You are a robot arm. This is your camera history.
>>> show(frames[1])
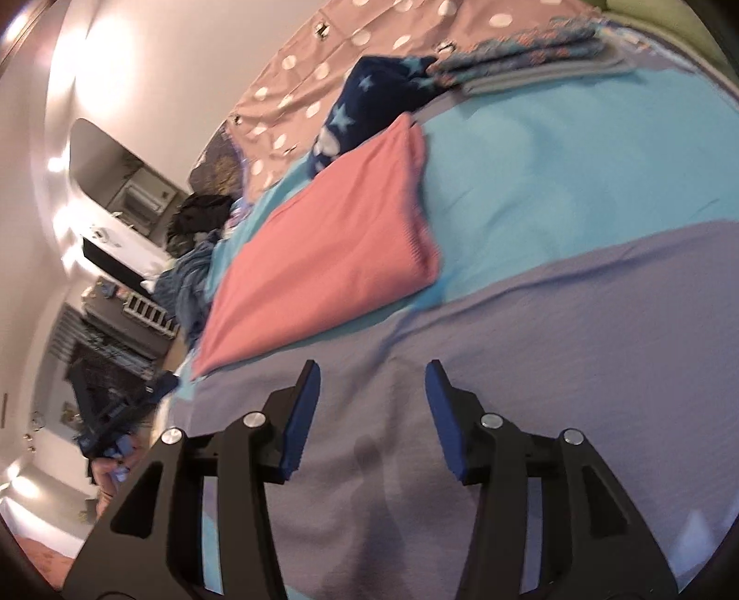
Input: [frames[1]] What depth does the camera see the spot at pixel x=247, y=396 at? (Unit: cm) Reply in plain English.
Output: The z-distance from the camera to the spot at pixel x=247, y=396 is 24.6 cm.
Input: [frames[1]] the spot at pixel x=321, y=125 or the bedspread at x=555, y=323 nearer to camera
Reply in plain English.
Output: Of the two, the spot at pixel x=321, y=125 and the bedspread at x=555, y=323, the one nearest the camera is the bedspread at x=555, y=323.
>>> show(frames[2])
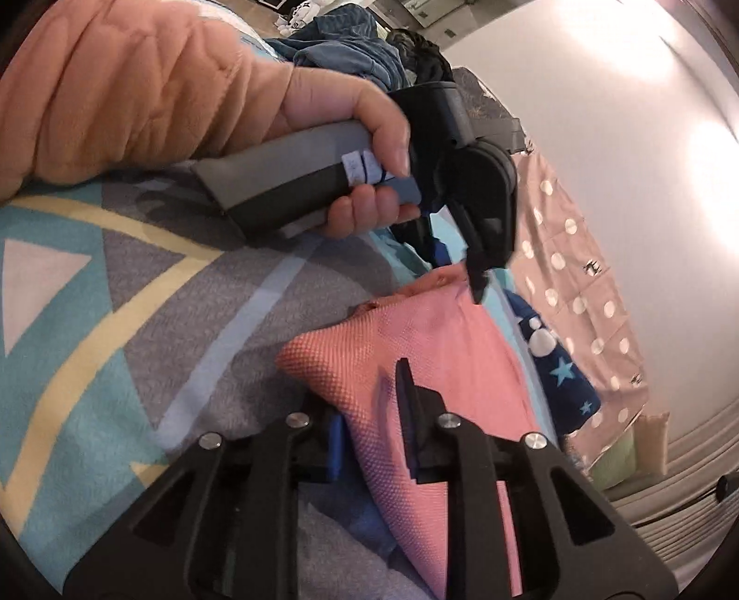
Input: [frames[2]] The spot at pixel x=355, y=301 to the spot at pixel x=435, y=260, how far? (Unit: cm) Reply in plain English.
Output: The distance of the spot at pixel x=355, y=301 from the spot at pixel x=435, y=260 is about 11.1 cm.
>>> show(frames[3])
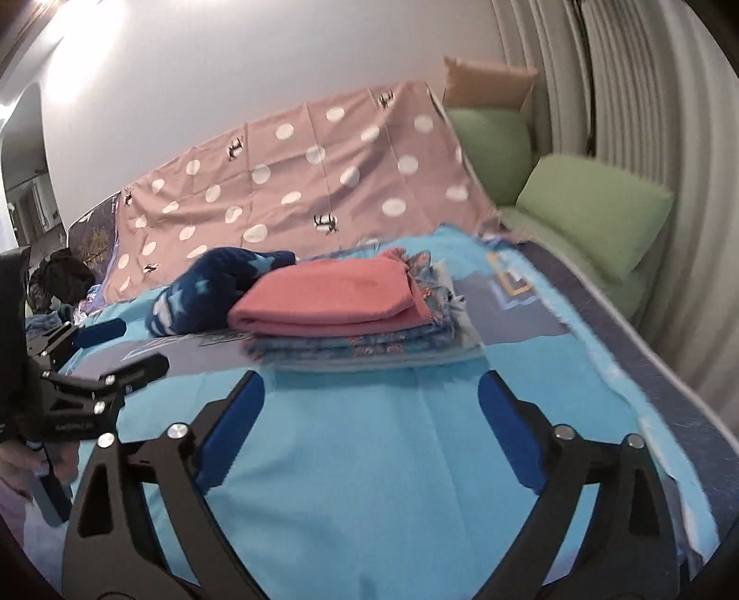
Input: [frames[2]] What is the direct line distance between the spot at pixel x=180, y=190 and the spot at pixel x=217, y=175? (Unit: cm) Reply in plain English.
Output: The actual distance between the spot at pixel x=180, y=190 and the spot at pixel x=217, y=175 is close to 3.6 cm.
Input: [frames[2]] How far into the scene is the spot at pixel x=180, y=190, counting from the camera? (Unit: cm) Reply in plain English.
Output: Looking through the camera, the spot at pixel x=180, y=190 is about 10.7 cm away.
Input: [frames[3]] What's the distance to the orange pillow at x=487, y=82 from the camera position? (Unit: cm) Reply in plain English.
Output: From where the picture was taken, the orange pillow at x=487, y=82 is about 77.9 cm away.
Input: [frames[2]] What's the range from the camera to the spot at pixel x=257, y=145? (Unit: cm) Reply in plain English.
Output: The camera sees the spot at pixel x=257, y=145 at a depth of 9.6 cm.
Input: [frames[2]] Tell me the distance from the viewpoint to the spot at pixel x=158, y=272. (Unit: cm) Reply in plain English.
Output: The spot at pixel x=158, y=272 appears at a camera distance of 8.5 cm.
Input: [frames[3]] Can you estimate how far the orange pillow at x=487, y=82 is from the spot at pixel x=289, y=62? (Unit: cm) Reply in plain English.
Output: The estimated distance from the orange pillow at x=487, y=82 to the spot at pixel x=289, y=62 is 78.8 cm.
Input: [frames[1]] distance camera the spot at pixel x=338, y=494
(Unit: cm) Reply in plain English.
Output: The camera sees the spot at pixel x=338, y=494 at a depth of 12.9 cm.
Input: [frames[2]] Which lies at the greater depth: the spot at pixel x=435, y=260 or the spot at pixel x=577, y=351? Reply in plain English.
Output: Of the spot at pixel x=435, y=260 and the spot at pixel x=577, y=351, the one sitting further away is the spot at pixel x=577, y=351.
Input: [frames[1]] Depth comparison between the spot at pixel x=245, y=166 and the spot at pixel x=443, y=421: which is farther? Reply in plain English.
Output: In terms of distance to the camera, between the spot at pixel x=245, y=166 and the spot at pixel x=443, y=421 the larger belongs to the spot at pixel x=245, y=166.
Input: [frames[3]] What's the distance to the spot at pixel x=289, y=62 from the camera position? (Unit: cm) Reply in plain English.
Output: The spot at pixel x=289, y=62 lies at roughly 83.2 cm from the camera.
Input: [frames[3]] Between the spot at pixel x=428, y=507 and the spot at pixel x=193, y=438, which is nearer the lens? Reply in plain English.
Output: Depth-wise, of the spot at pixel x=193, y=438 and the spot at pixel x=428, y=507, the nearer is the spot at pixel x=193, y=438.
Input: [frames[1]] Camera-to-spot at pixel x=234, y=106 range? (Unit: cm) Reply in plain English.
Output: Along the camera's viewing axis, the spot at pixel x=234, y=106 is 107.0 cm out.
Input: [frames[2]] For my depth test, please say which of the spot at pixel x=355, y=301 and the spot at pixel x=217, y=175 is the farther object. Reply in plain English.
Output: Looking at the spot at pixel x=355, y=301 and the spot at pixel x=217, y=175, the one further back is the spot at pixel x=355, y=301.
